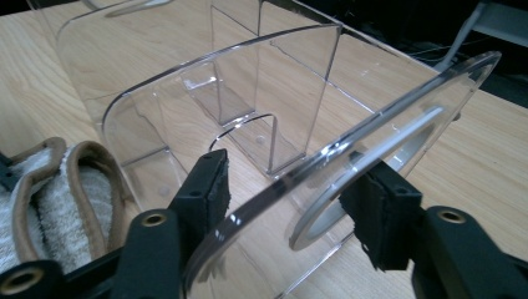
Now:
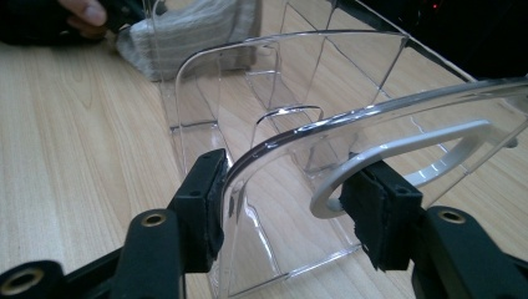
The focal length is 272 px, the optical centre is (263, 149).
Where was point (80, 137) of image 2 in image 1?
out of view
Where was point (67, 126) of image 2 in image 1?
out of view
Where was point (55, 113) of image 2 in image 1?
out of view
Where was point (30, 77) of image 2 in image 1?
out of view
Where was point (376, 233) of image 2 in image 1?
on the gripper
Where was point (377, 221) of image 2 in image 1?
on the gripper
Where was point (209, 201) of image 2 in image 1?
on the gripper
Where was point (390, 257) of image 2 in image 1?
on the gripper
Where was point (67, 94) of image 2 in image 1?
out of view
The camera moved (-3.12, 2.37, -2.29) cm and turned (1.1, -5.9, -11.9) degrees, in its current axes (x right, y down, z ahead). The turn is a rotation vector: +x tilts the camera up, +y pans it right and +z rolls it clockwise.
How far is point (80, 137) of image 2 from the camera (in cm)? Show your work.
Match in image 1: out of view, so can't triangulate
Estimated depth ≈ 23.8 cm
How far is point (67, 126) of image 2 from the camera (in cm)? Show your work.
Match in image 1: out of view, so can't triangulate
Estimated depth ≈ 24.5 cm
